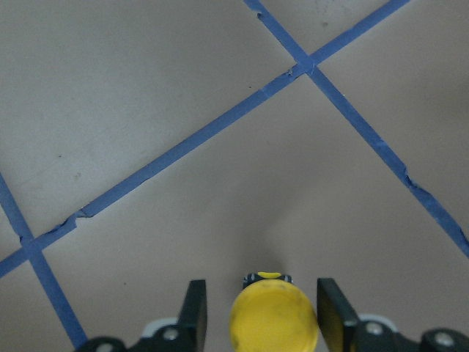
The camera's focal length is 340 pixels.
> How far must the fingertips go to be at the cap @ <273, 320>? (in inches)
0.8 in.
